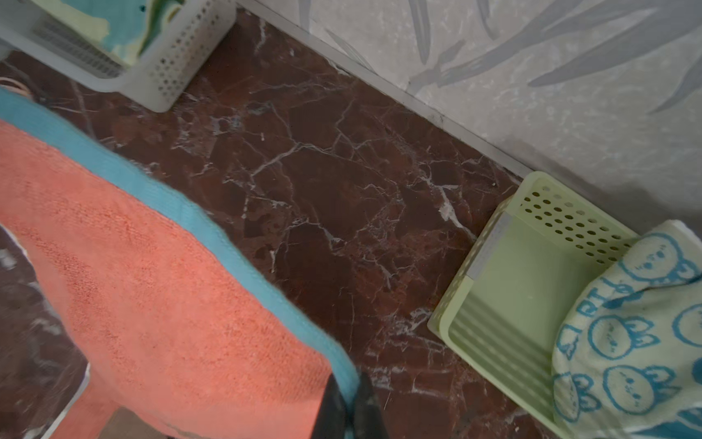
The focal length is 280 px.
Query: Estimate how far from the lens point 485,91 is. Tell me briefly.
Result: About 379 millimeters.
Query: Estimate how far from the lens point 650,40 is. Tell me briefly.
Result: About 254 millimeters.
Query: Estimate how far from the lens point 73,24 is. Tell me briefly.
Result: About 372 millimeters.
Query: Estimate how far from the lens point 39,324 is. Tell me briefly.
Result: About 324 millimeters.
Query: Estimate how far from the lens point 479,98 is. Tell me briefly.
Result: About 392 millimeters.
